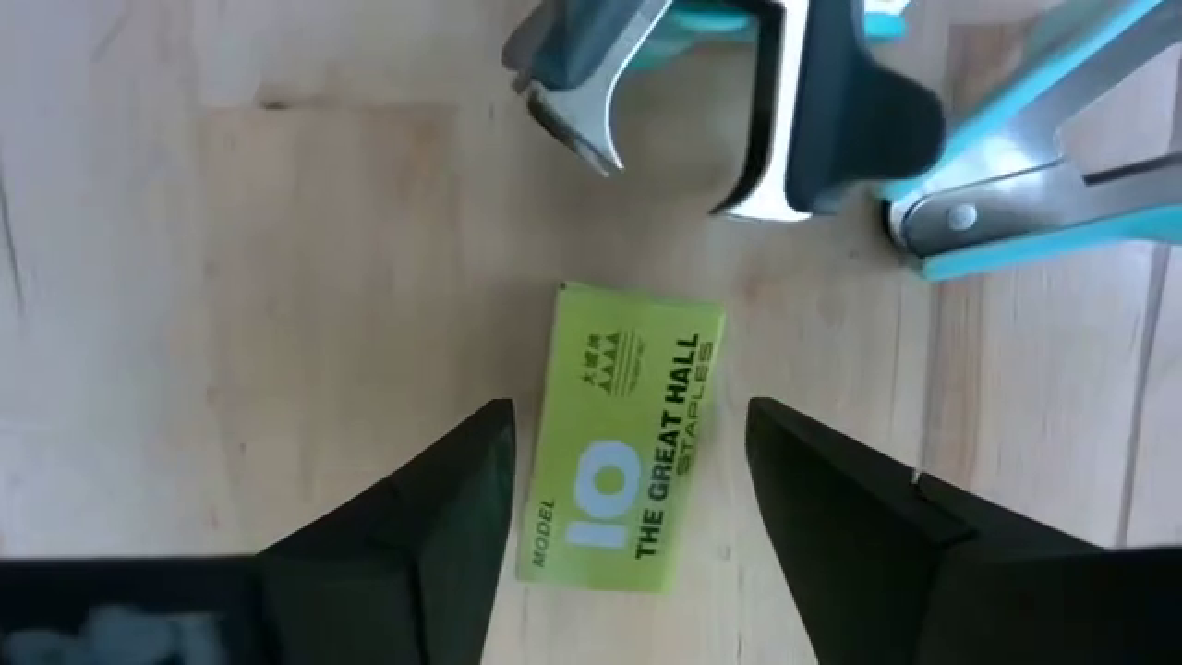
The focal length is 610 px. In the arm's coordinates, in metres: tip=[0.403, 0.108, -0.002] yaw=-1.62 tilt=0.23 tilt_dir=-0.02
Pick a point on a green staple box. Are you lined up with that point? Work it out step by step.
Green staple box: at (619, 464)
Where the gripper would land: (647, 433)
Offset right in the picture ≈ -0.005 m
Offset up in the picture ≈ -0.003 m
Picture right, in the arm's axes = (cos(yaw), sin(yaw)) = (cos(-1.62), sin(-1.62)) = (-0.049, -0.999)
Picture up, in the arm's axes = (-sin(yaw), cos(yaw)) = (0.999, -0.049)
Move = offset right * picture right + offset up * picture up = -0.005 * (-0.049, -0.999) + (-0.003) * (0.999, -0.049) = (-0.003, 0.005) m
New position = tip + move = (0.403, 0.108) + (-0.003, 0.005) = (0.400, 0.113) m
Length of the move = sqrt((-0.003)^2 + 0.005^2) = 0.006 m
Lined up (within 0.02 m)? 0.006 < 0.02, so yes
